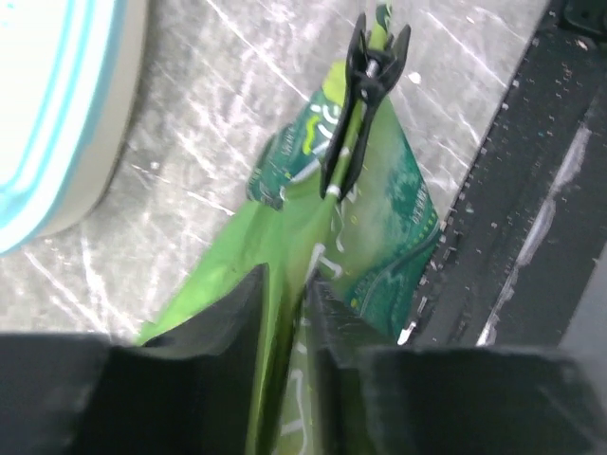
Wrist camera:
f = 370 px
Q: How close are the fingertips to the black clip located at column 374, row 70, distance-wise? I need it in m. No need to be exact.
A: 0.09
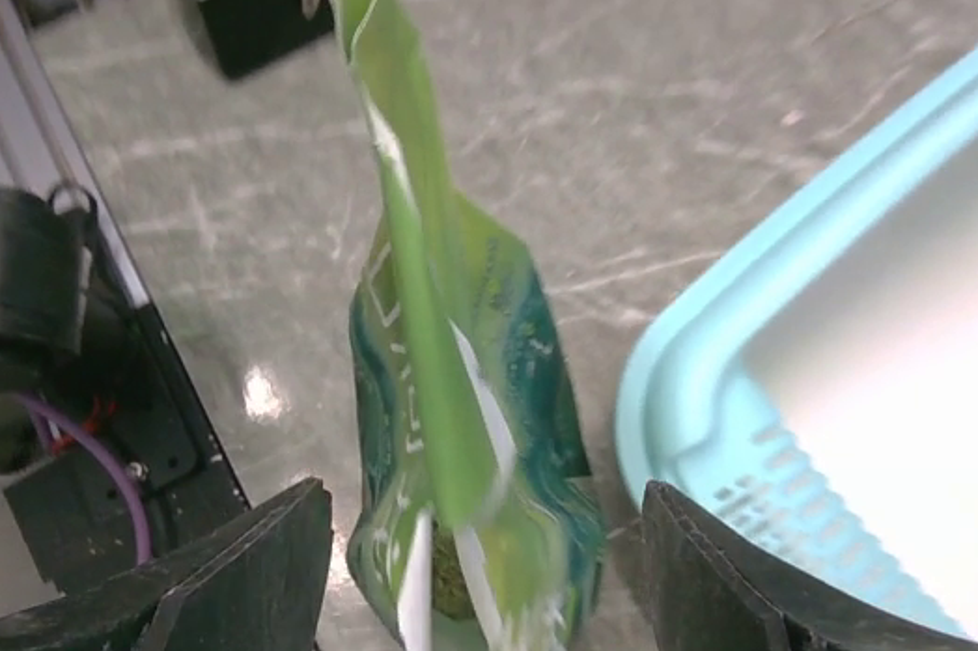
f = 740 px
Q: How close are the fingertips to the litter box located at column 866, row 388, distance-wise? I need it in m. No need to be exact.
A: 0.38
